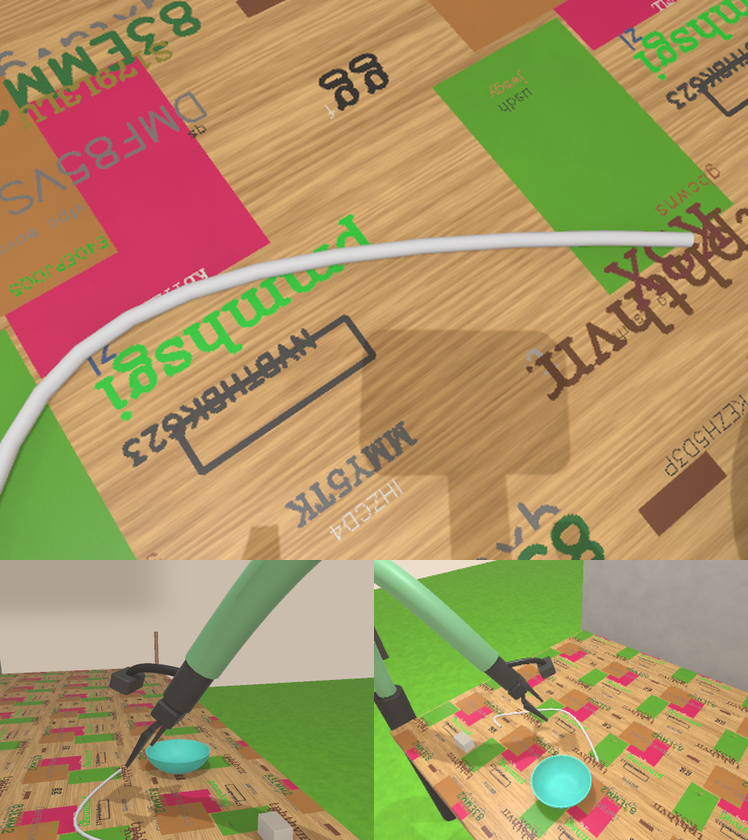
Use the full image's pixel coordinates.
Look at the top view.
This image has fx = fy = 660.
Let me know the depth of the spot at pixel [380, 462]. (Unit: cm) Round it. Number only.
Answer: 20
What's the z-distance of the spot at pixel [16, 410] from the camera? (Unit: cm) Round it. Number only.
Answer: 20
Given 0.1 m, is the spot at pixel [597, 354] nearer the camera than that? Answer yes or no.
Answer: No
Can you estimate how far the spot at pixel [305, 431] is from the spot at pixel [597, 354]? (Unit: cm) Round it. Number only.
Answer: 10
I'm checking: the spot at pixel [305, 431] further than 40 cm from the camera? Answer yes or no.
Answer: No
